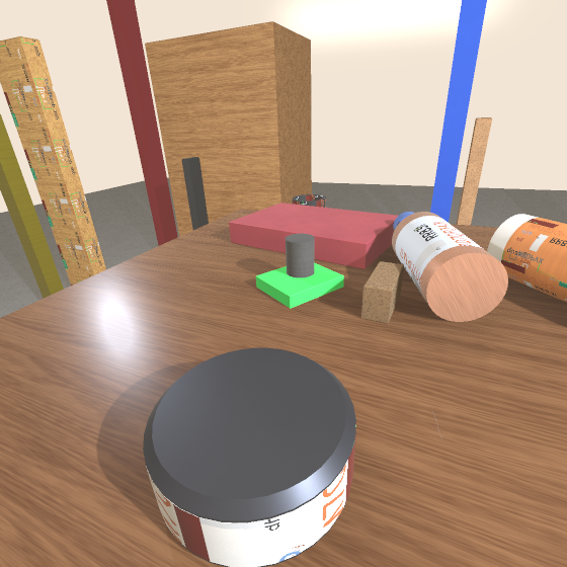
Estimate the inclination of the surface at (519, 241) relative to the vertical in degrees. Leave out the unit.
30
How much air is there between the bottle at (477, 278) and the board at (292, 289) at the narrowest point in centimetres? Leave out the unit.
5.3
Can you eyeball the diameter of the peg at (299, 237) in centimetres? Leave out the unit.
2.6
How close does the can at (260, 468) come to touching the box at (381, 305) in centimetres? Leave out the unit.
9.6
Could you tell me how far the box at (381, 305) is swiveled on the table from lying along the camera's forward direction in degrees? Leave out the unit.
28
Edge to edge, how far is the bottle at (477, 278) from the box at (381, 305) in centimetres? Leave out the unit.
0.5
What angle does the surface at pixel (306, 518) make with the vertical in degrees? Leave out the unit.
0
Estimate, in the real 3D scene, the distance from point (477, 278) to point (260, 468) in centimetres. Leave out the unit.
19.7
